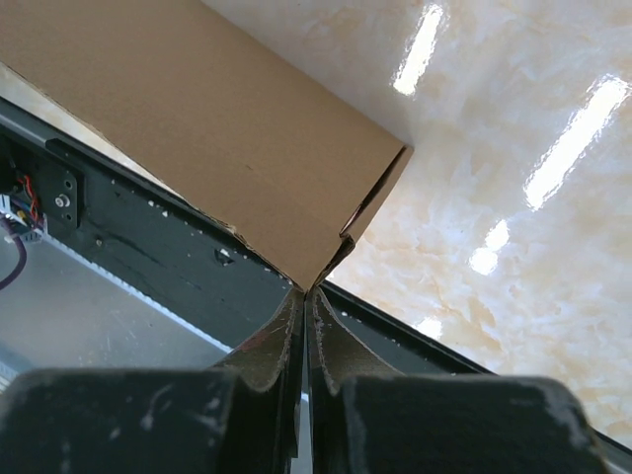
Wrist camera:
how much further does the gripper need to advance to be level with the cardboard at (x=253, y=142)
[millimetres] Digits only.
69
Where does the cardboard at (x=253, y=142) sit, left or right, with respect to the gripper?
left
